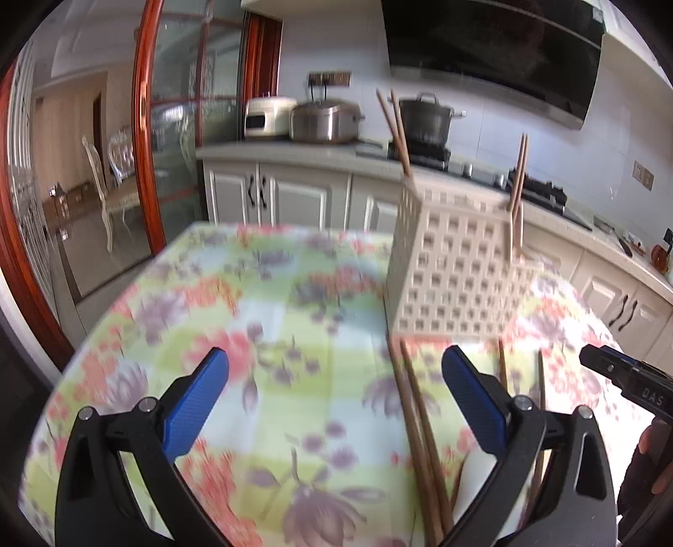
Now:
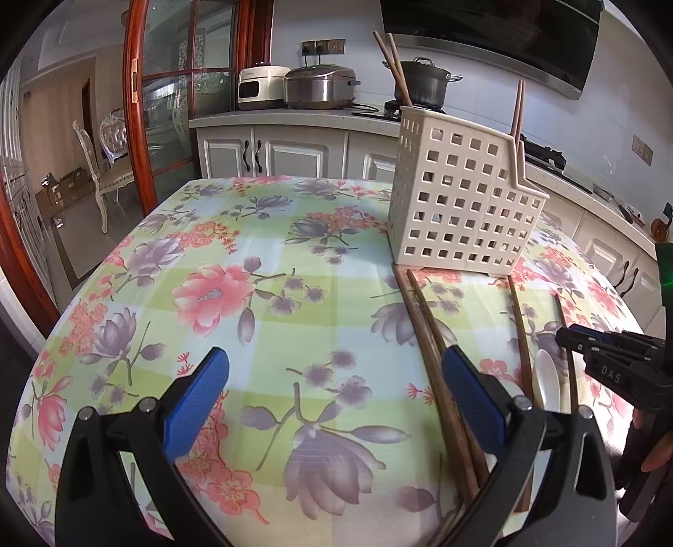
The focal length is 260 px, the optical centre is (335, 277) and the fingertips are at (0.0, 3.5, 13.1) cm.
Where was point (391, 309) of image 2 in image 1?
[382, 383]
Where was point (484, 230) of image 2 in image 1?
[476, 303]
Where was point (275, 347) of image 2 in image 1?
[276, 417]
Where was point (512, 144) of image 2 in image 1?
[509, 223]
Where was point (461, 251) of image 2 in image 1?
[453, 323]
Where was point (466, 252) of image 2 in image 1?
[458, 324]
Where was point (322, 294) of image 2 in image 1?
[319, 366]
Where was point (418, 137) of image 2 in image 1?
[416, 221]
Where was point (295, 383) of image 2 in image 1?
[293, 449]
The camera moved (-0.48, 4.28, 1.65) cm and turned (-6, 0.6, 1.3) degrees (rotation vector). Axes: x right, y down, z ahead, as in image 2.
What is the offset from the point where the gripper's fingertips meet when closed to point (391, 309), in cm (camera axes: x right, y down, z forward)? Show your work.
Same point in image 1: (382, 383)
Lens distortion: too large to triangulate
Estimated depth ≈ 20.8 cm
Right of the camera = (x - centre x) × depth / focal length = (391 - 335) × 20.8 / 260 = 4.5 cm
Down from the camera = (y - centre y) × depth / focal length = (309 - 277) × 20.8 / 260 = 2.6 cm
From the fingertips = (right, down, depth) - fingertips = (4.5, 2.6, 20.8) - (0.0, 3.5, 13.1) = (4.5, -0.9, 7.7) cm
Between the fingers? no
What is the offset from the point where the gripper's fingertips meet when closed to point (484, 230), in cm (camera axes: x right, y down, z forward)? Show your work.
Same point in image 1: (476, 303)
Lens distortion: too large to triangulate
Estimated depth ≈ 21.3 cm
Right of the camera ≈ 14.1 cm
Down from the camera ≈ -4.4 cm
From the fingertips = (right, down, depth) - fingertips = (14.1, -4.4, 21.3) - (0.0, 3.5, 13.1) = (14.1, -7.9, 8.2) cm
Between the fingers? no
